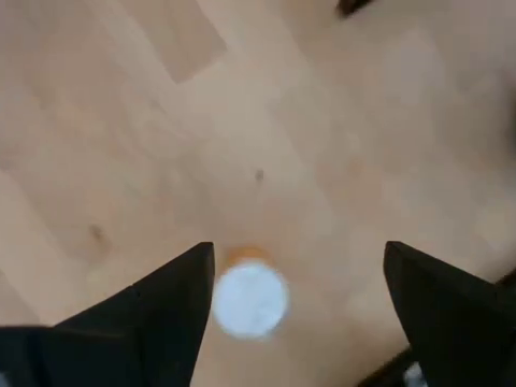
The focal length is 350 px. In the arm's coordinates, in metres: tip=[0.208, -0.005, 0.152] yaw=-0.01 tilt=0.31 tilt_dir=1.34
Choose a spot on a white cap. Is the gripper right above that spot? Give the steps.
White cap: pixel (249, 294)
Spot straight below the gripper: (264, 206)
Error right in the picture ≈ -0.013 m
Error up in the picture ≈ -0.047 m
Picture right, in the arm's axes = (cos(yaw), sin(yaw)) = (cos(-0.01), sin(-0.01)) = (1.000, -0.010)
Picture up, in the arm's axes = (-sin(yaw), cos(yaw)) = (0.010, 1.000)
Move = error right * picture right + error up * picture up = -0.013 * (1.000, -0.010) + (-0.047) * (0.010, 1.000) = (-0.013, -0.047) m
Target = tip + move = (0.208, -0.005) + (-0.013, -0.047) = (0.195, -0.052) m
Length of the move = sqrt((-0.013)^2 + (-0.047)^2) = 0.049 m
Lined up (within 0.02 m)? 0.049 >= 0.02, so no
